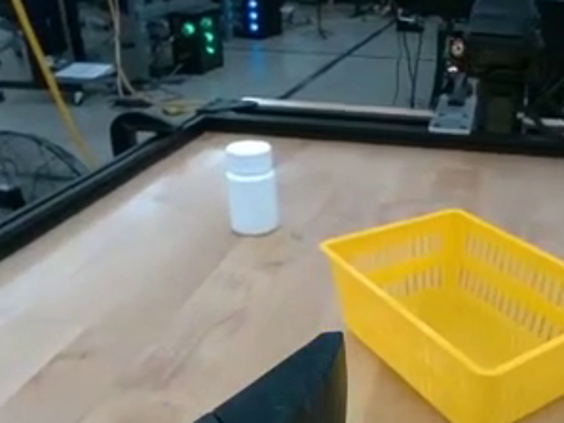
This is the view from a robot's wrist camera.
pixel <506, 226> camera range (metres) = 0.54
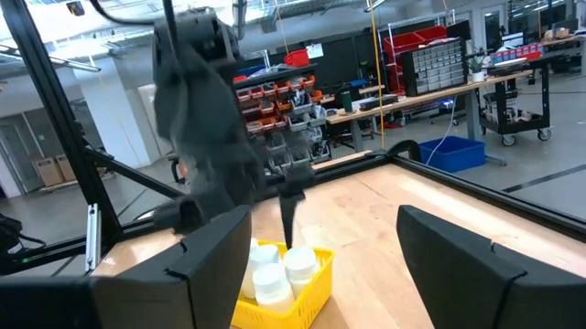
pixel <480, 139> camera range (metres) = 2.82
